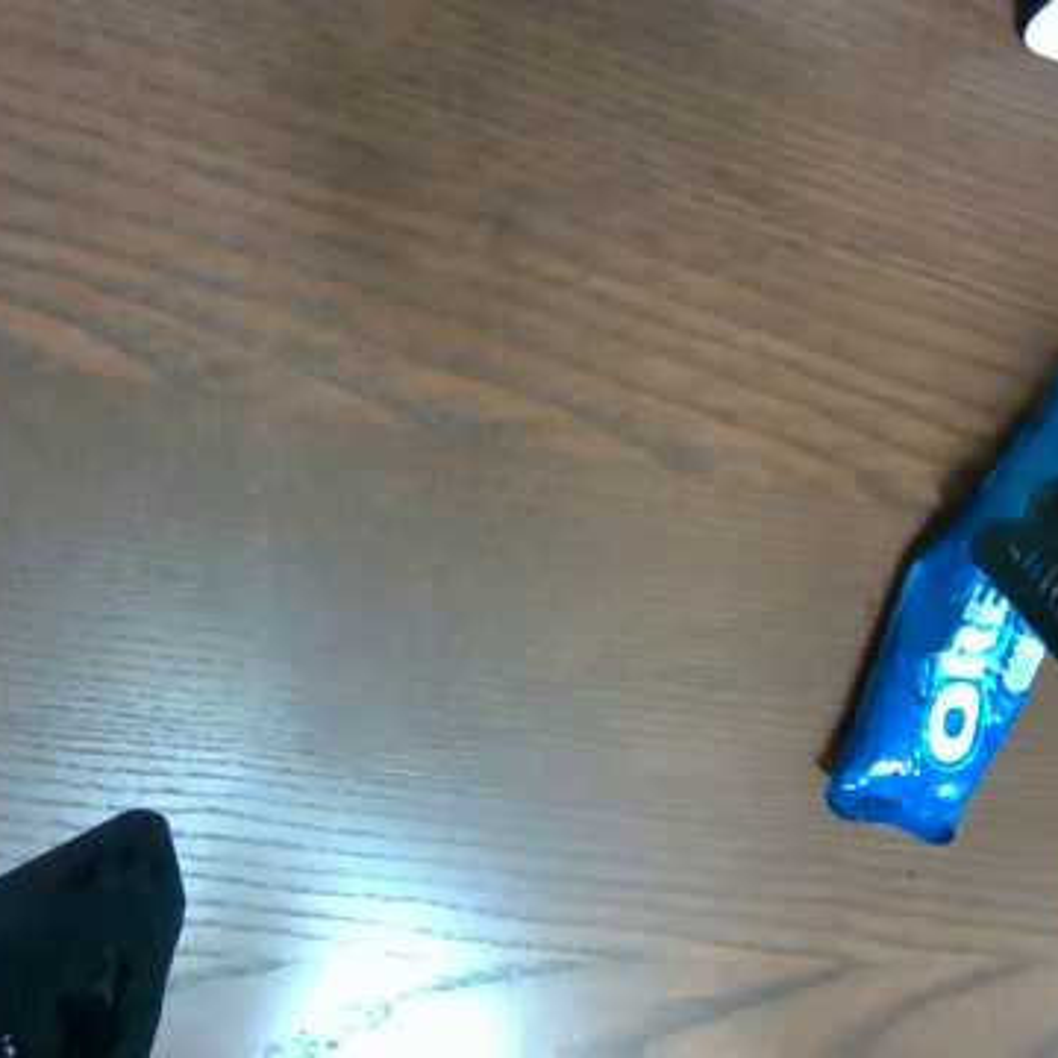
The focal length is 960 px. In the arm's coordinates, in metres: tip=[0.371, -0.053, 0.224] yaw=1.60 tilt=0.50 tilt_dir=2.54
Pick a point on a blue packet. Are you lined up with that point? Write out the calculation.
Blue packet: at (962, 650)
Spot straight below the gripper: (407, 592)
Error right in the picture ≈ 0.192 m
Error up in the picture ≈ -0.022 m
Picture right, in the arm's axes = (cos(yaw), sin(yaw)) = (cos(1.60), sin(1.60)) = (-0.029, 1.000)
Picture up, in the arm's axes = (-sin(yaw), cos(yaw)) = (-1.000, -0.029)
Move = error right · picture right + error up · picture up = 0.192 · (-0.029, 1.000) + (-0.022) · (-1.000, -0.029) = (0.016, 0.193) m
New position = tip + move = (0.371, -0.053) + (0.016, 0.193) = (0.387, 0.140) m
Length of the move = √(0.016² + 0.193²) = 0.194 m
Lined up (within 0.02 m)? 0.194 ≥ 0.02, so no
